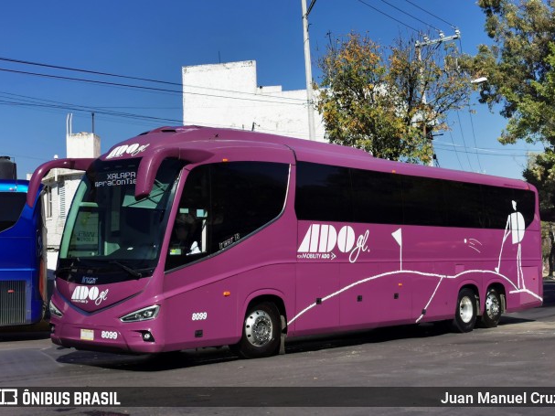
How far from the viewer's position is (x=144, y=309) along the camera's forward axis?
8.90 metres

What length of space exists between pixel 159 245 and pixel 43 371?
263 cm

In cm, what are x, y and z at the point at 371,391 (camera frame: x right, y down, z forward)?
(112, 218, 757)

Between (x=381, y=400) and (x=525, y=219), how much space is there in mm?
11861

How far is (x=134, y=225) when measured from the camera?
367 inches

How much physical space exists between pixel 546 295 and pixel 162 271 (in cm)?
3177

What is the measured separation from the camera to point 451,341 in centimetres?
1339

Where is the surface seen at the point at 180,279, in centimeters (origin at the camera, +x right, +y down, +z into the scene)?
(-141, 104, 927)

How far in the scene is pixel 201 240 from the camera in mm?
9643

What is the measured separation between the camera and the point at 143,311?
29.2 feet

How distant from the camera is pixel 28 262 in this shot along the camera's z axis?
47.7 ft

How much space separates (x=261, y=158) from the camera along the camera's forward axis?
1083 centimetres

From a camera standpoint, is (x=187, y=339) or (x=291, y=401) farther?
(x=187, y=339)

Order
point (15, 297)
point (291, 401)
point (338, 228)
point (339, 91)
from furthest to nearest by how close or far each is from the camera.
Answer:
point (339, 91) → point (15, 297) → point (338, 228) → point (291, 401)

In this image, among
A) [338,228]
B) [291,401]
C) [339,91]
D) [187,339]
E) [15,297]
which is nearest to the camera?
[291,401]

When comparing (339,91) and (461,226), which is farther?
(339,91)

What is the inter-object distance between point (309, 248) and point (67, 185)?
22.2 m

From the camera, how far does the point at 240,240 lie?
10.2m

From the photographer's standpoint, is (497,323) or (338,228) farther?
(497,323)

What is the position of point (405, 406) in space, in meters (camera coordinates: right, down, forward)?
(1.37, 2.12, 6.82)

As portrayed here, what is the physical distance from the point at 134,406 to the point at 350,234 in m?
6.41

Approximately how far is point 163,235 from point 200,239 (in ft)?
2.38

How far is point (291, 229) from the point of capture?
36.4 feet
